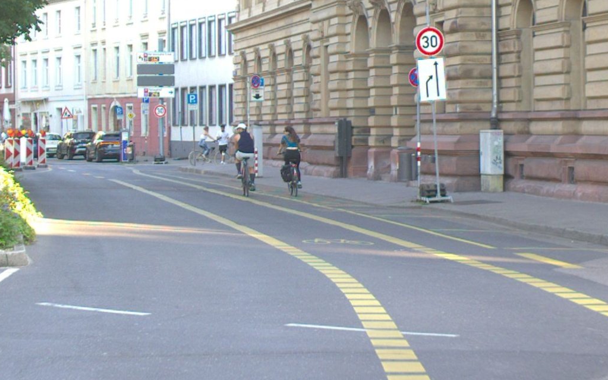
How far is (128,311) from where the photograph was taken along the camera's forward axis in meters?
16.9

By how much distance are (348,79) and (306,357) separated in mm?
47293

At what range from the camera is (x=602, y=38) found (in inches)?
1573

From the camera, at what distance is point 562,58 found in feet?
141

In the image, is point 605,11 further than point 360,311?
Yes

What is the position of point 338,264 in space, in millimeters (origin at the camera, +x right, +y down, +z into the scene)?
(397, 854, 23323)

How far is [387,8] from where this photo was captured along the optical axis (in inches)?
2224

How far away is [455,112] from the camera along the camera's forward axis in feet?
159

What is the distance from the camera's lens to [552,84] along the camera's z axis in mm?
44970

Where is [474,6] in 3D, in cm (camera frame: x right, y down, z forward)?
(387, -413, 4615)

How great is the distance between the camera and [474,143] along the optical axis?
45.8 metres

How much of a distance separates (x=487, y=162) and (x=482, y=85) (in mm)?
1730

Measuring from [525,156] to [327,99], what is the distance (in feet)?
82.9

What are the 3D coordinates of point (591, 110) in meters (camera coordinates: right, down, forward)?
(5.87, -1.61, 41.64)

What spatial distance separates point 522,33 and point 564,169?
480 cm

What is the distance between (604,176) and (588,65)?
10.0 ft

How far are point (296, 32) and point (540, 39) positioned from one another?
100 feet

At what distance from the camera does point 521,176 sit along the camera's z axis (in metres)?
45.0

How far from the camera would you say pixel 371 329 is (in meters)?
15.6
